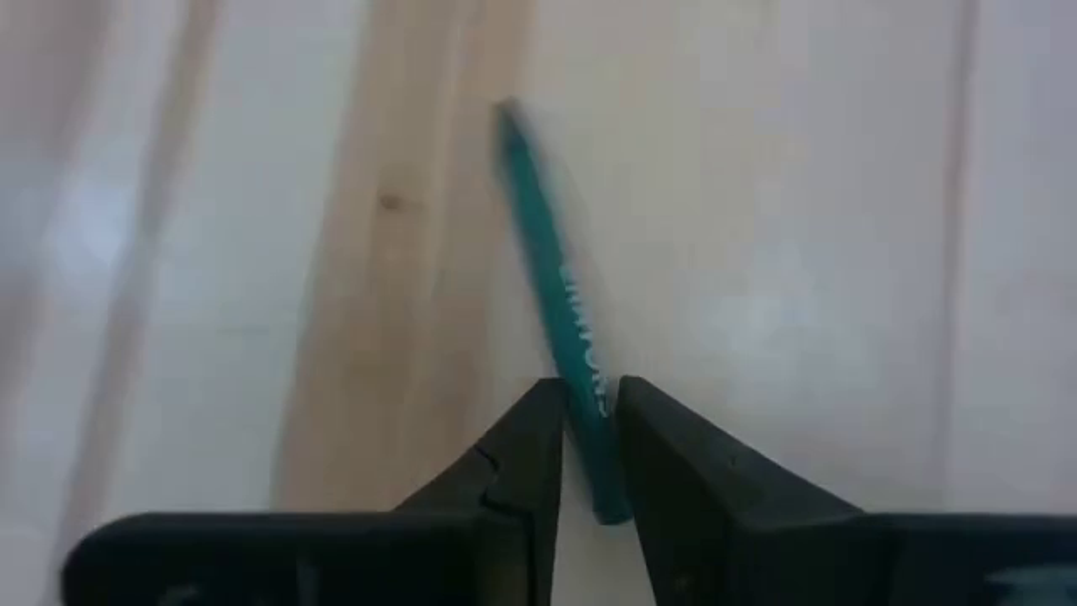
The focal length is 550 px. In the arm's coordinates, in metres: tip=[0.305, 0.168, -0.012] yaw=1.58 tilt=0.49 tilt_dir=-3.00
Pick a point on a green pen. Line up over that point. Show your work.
Green pen: pixel (556, 303)
Going straight down, the gripper lands at: (592, 400)
Error right in the picture ~ -0.008 m
Error up in the picture ~ 0.020 m
Picture right, in the arm's axes = (cos(yaw), sin(yaw)) = (cos(1.58), sin(1.58)) = (-0.009, 1.000)
Picture up, in the arm's axes = (-sin(yaw), cos(yaw)) = (-1.000, -0.009)
Move = error right * picture right + error up * picture up = -0.008 * (-0.009, 1.000) + 0.020 * (-1.000, -0.009) = (-0.020, -0.008) m
New position = tip + move = (0.305, 0.168) + (-0.020, -0.008) = (0.285, 0.160) m
Length of the move = sqrt((-0.020)**2 + (-0.008)**2) = 0.022 m
Lined up before moving (within 0.02 m)? 0.022 >= 0.02, so no
